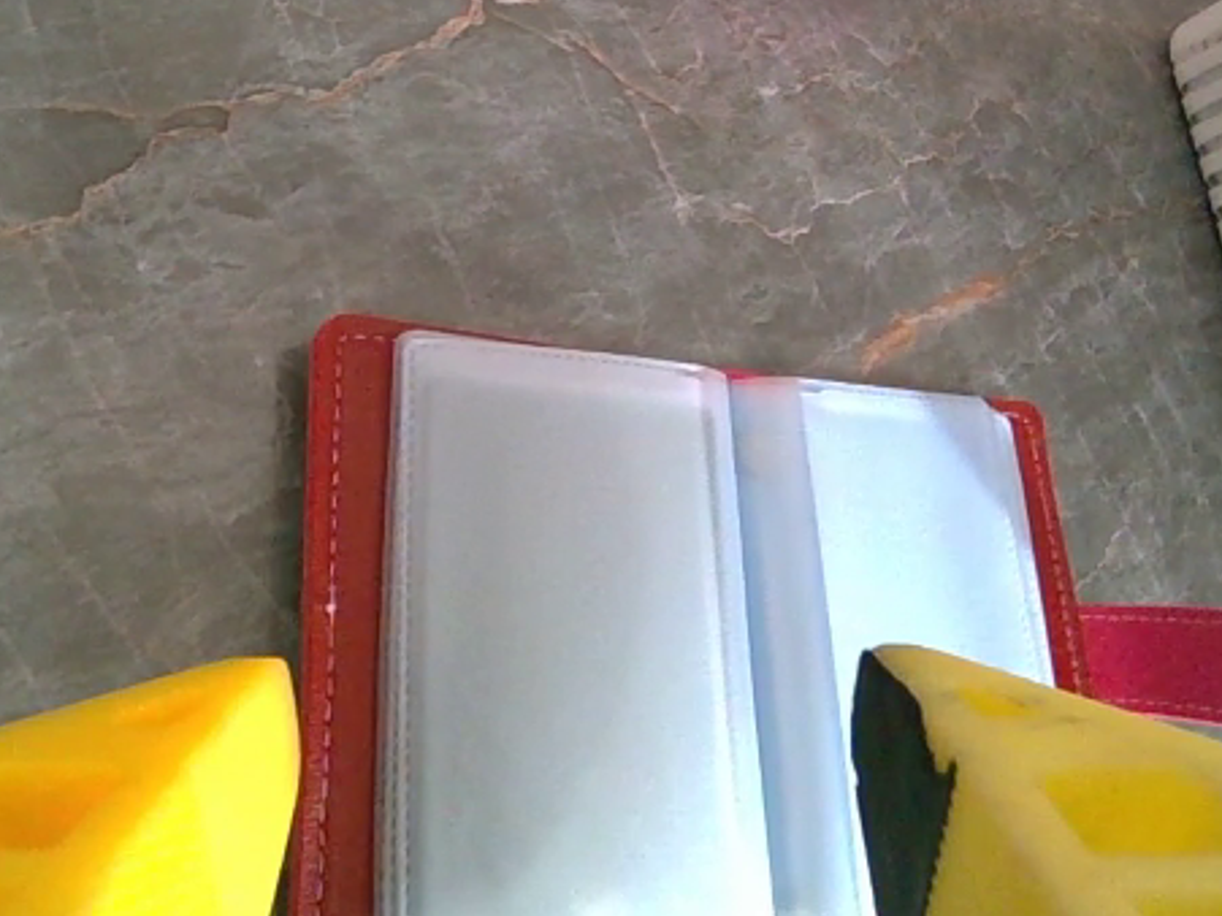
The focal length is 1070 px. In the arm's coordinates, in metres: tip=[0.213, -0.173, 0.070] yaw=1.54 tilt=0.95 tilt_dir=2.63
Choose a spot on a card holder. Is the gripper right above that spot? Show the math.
Card holder: pixel (678, 635)
Spot straight below the gripper: (356, 707)
Gap right in the picture ≈ 0.049 m
Gap up in the picture ≈ 0.010 m
Picture right, in the arm's axes = (cos(yaw), sin(yaw)) = (cos(1.54), sin(1.54)) = (0.031, 1.000)
Picture up, in the arm's axes = (-sin(yaw), cos(yaw)) = (-1.000, 0.031)
Move = gap right × picture right + gap up × picture up = 0.049 × (0.031, 1.000) + 0.010 × (-1.000, 0.031) = (-0.008, 0.049) m
Goal = tip + move = (0.213, -0.173) + (-0.008, 0.049) = (0.205, -0.124) m
Length of the move = √((-0.008)² + 0.049²) = 0.050 m
Lined up (within 0.02 m)? 0.050 ≥ 0.02, so no
